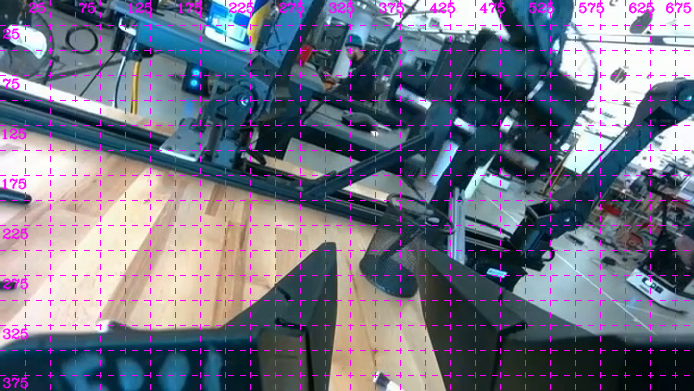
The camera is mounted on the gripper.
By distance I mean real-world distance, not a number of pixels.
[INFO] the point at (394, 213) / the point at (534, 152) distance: 17 centimeters
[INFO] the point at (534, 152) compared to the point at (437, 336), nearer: The point at (437, 336)
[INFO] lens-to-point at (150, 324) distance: 26 centimeters
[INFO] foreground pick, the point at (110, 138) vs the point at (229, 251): The point at (229, 251)
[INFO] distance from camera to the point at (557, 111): 40 centimeters
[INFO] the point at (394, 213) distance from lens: 41 centimeters
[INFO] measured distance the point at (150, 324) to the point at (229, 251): 12 centimeters
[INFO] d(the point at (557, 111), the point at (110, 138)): 55 centimeters
